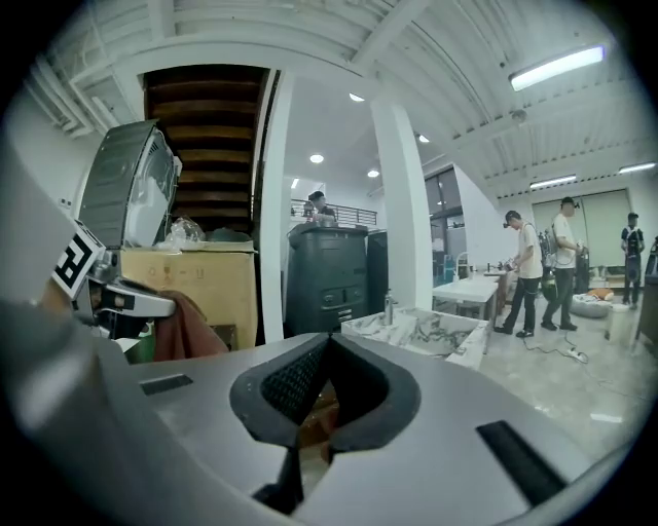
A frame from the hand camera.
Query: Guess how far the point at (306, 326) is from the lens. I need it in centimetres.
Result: 94.2 cm.
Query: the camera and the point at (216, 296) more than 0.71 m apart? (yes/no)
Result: No.
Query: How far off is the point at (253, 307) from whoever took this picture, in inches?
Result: 22.9 in.
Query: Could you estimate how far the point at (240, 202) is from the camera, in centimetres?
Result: 200.3 cm.
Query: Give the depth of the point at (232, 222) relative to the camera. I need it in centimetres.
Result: 222.2 cm.
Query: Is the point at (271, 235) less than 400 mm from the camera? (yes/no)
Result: No.
